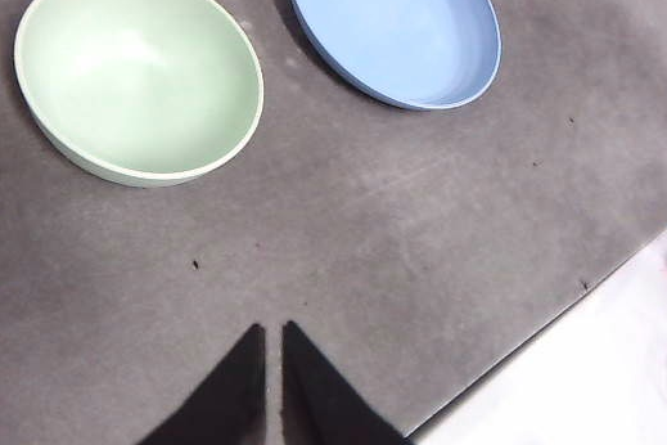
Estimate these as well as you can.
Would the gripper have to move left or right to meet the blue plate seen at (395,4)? right
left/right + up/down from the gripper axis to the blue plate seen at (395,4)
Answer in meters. right by 0.102 m, up by 0.052 m
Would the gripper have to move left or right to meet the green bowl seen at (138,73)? left
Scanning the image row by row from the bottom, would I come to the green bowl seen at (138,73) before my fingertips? no
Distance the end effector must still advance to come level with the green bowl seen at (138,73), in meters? 0.275 m
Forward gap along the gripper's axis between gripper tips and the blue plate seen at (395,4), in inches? 16.8 in
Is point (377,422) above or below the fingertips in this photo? below
